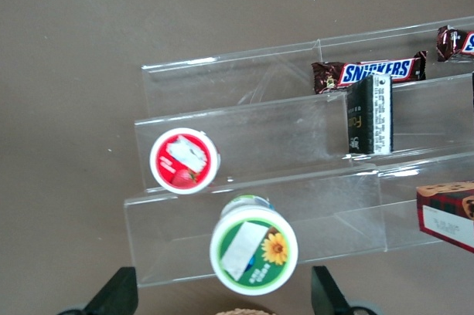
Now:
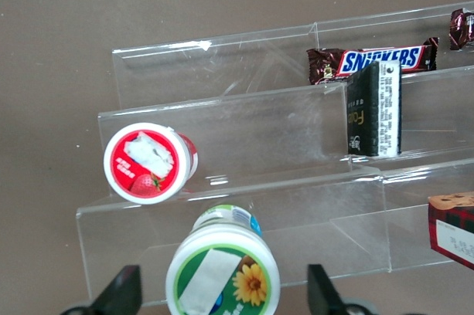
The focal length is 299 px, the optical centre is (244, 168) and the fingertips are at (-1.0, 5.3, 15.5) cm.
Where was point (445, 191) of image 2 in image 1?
[430, 183]
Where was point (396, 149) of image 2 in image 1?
[389, 147]
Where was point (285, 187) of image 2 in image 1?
[297, 180]
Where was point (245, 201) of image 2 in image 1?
[263, 192]
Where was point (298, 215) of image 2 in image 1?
[307, 204]
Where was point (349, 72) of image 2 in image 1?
[348, 82]
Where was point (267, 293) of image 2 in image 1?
[287, 255]
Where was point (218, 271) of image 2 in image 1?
[251, 238]
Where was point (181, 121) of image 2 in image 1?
[205, 127]
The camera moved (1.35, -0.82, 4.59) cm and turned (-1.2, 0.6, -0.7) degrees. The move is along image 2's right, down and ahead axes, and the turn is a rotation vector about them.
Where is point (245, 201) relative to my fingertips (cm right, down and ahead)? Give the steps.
Match in image 1: (263, 192)
Lens distortion: small
Corrected for the turn = (263, 192) rotated by (1.2, -0.6, 0.7) degrees = (260, 186)
Shift in x = 260 - 245 = 15 px
Pixels from centre = 260 - 244 = 16 px
Depth = (focal length * move right - pixels from centre * move ahead) / shift = (299 * 1.35 - 16 * 4.59) / 15 = (403.65 - 73.44) / 15 = 330.21 / 15 = 22.0 cm
Right of the camera = (x - centre x) * depth / focal length = (245 - 244) * 22.0 / 299 = 0.1 cm
Down from the camera = (y - centre y) * depth / focal length = (201 - 168) * 22.0 / 299 = 2.4 cm
Offset = (right, down, depth) - fingertips = (0.1, 2.4, 22.0) - (-1.0, 5.3, 15.5) = (1.1, -2.9, 6.5) cm
Between the fingers? no
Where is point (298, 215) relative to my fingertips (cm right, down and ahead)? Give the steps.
Match in image 1: (307, 204)
Lens distortion: small
Corrected for the turn = (307, 204) rotated by (1.2, -0.6, 0.7) degrees = (303, 198)
Shift in y = 198 - 215 = -17 px
Pixels from centre = 198 - 168 = 30 px
Depth = (focal length * move down - pixels from centre * move ahead) / shift = (299 * (-0.82) - 30 * 4.59) / (-17) = (-245.18 - 137.7) / (-17) = -382.88 / (-17) = 22.5 cm
Right of the camera = (x - centre x) * depth / focal length = (298 - 244) * 22.5 / 299 = 4.1 cm
Down from the camera = (y - centre y) * depth / focal length = (215 - 168) * 22.5 / 299 = 3.5 cm
Offset = (right, down, depth) - fingertips = (4.1, 3.5, 22.5) - (-1.0, 5.3, 15.5) = (5.1, -1.8, 7.0) cm
Between the fingers? no
